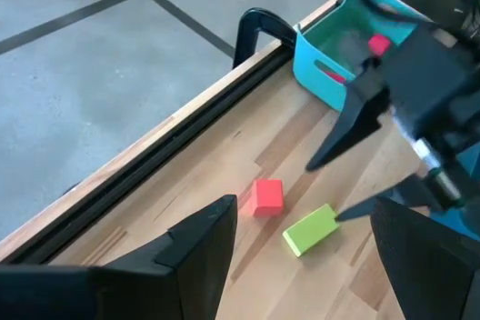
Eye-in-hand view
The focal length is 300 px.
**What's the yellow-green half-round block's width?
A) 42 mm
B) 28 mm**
B

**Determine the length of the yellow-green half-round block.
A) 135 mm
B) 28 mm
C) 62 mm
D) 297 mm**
C

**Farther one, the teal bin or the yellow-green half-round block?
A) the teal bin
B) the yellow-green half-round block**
A

